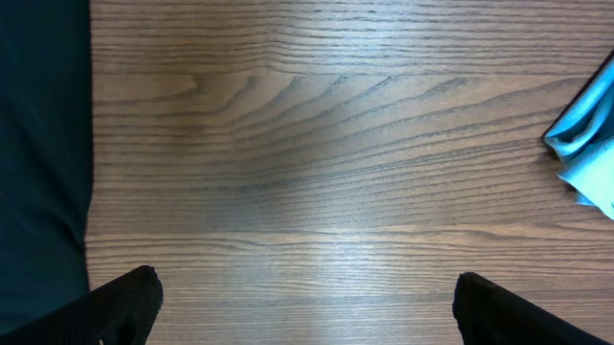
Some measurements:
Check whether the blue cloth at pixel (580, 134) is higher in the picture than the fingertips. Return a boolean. True.
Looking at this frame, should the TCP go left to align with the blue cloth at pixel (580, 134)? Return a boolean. false
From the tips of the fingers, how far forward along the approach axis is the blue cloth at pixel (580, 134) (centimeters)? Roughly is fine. That'd be 15 cm.
